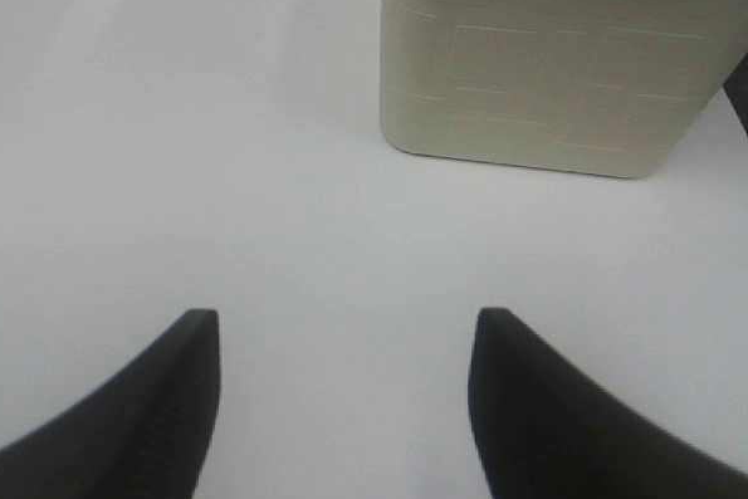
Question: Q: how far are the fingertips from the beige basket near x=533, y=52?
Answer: I estimate 30.4cm.

